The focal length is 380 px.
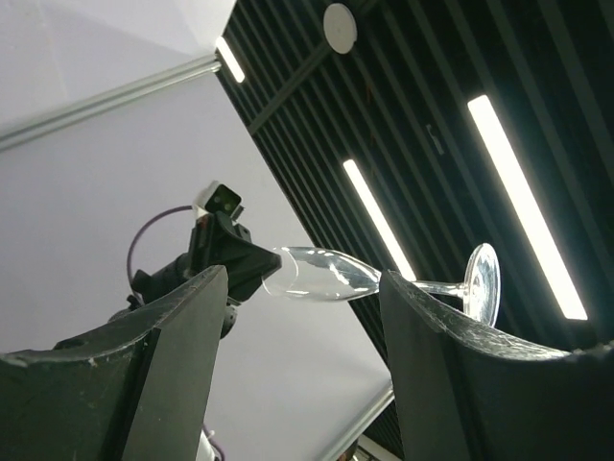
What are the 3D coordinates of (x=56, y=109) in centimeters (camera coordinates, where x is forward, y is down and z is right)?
(75.3, -24.7, -50.9)

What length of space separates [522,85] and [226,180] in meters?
1.24

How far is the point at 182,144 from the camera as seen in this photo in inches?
35.50

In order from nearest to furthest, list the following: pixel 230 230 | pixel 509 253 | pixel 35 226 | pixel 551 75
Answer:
pixel 230 230 < pixel 35 226 < pixel 551 75 < pixel 509 253

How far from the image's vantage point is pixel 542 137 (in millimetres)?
1494

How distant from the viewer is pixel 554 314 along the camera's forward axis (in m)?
1.82

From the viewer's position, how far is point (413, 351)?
103 mm

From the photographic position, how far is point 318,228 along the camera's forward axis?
3.12m

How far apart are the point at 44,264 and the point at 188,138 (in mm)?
411

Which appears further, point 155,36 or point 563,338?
point 563,338

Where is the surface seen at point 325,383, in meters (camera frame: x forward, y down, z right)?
(0.999, 0.403, 0.050)

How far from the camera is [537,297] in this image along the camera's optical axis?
1.84 metres

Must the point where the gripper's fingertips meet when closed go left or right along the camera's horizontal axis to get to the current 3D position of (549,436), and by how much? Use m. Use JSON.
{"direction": "right", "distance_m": 0.036}

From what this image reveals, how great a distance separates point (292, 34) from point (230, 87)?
969mm

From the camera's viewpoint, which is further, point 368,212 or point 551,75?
point 368,212

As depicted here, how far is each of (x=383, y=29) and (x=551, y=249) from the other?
4.176ft

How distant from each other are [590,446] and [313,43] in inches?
93.63

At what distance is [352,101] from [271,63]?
723 millimetres

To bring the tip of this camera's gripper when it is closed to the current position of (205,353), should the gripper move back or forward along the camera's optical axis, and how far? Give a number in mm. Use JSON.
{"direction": "back", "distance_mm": 31}

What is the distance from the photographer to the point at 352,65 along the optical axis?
2035mm

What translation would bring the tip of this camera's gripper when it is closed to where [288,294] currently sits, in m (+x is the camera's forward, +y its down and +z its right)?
(0.241, 0.047, -0.017)

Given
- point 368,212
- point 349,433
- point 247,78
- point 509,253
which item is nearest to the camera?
point 349,433

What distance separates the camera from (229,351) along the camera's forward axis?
0.90 metres

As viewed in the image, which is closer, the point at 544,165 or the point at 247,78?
the point at 544,165

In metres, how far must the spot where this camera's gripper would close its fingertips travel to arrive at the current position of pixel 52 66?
0.69

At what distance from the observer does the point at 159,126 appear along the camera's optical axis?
0.88 meters

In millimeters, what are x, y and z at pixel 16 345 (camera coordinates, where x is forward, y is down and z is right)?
(722, 220, -564)
